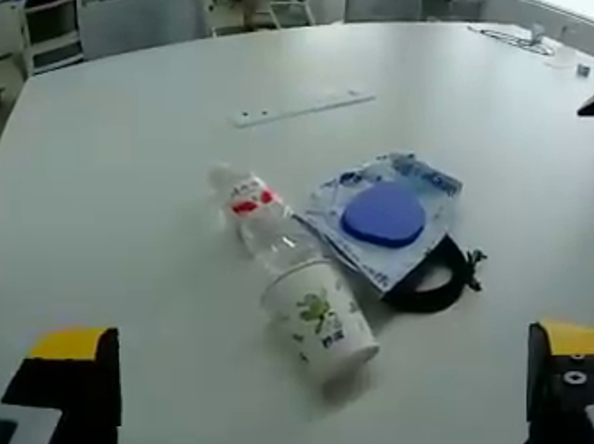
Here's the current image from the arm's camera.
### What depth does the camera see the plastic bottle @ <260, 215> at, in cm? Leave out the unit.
35.7

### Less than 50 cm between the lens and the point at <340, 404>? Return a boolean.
true

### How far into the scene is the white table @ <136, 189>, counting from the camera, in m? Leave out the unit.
0.463

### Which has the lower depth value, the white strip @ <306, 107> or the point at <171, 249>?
point at <171, 249>

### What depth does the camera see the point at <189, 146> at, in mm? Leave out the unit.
543

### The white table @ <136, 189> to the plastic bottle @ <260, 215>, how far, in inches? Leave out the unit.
8.3

